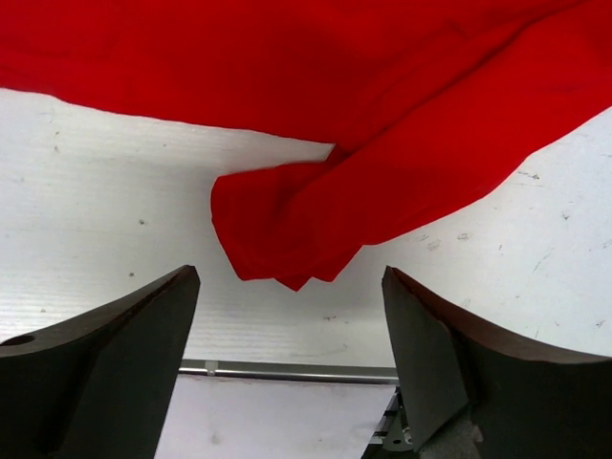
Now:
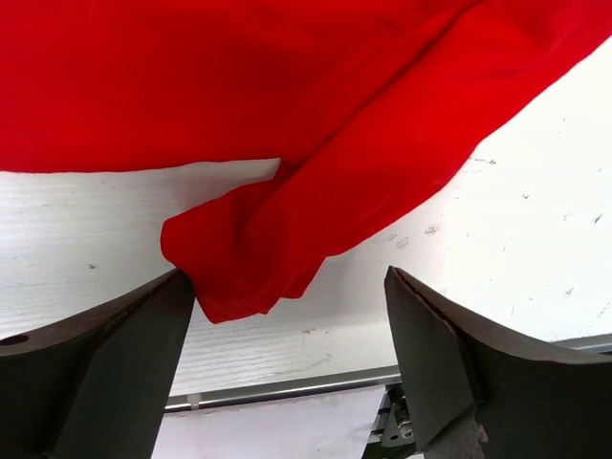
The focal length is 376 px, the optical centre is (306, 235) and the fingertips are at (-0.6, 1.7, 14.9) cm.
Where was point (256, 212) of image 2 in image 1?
[303, 190]
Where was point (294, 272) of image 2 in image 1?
[326, 254]
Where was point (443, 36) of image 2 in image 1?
[507, 46]
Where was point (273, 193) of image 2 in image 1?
[322, 175]
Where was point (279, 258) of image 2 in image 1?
[315, 238]
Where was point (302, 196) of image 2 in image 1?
[347, 182]
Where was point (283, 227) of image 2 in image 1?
[325, 208]
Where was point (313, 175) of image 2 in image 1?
[360, 164]
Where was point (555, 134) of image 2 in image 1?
[606, 158]
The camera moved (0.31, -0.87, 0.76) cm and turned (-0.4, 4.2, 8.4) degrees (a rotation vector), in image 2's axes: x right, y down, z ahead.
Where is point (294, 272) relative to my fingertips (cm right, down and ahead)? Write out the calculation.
In image 1: (326, 254)
Lens distortion: small
Without the rotation = (326, 254) rotated by (0.4, -4.2, -8.4) degrees = (301, 250)
Parallax in y = 250 - 272 = -22 px
Pixels from centre = 250 - 235 = 15 px
Depth = (focal length * move down - pixels from centre * move ahead) / parallax = (376 * (-0.87) - 15 * 0.76) / (-22) = (-327.12 - 11.4) / (-22) = -338.52 / (-22) = 15.4 cm
Right of the camera = (x - centre x) * depth / focal length = (294 - 306) * 15.4 / 376 = -0.5 cm
Down from the camera = (y - centre y) * depth / focal length = (272 - 235) * 15.4 / 376 = 1.5 cm
Offset = (right, down, depth) - fingertips = (-0.5, 1.5, 15.4) - (-0.6, 1.7, 14.9) = (0.1, -0.2, 0.5) cm
Between the fingers? yes
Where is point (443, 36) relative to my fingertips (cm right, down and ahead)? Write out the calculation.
In image 1: (507, 46)
Lens distortion: small
Without the rotation = (507, 46) rotated by (0.4, -4.2, -8.4) degrees = (445, 24)
Parallax in y = 24 - 36 = -12 px
Pixels from centre = 24 - 235 = -211 px
Depth = (focal length * move down - pixels from centre * move ahead) / parallax = (376 * (-0.87) - (-211) * 0.76) / (-12) = (-327.12 - (-160.36)) / (-12) = -166.76 / (-12) = 13.9 cm
Right of the camera = (x - centre x) * depth / focal length = (443 - 306) * 13.9 / 376 = 5.1 cm
Down from the camera = (y - centre y) * depth / focal length = (36 - 235) * 13.9 / 376 = -7.4 cm
Offset = (right, down, depth) - fingertips = (5.1, -7.4, 13.9) - (-0.6, 1.7, 14.9) = (5.7, -9.1, -1.0) cm
Between the fingers? no
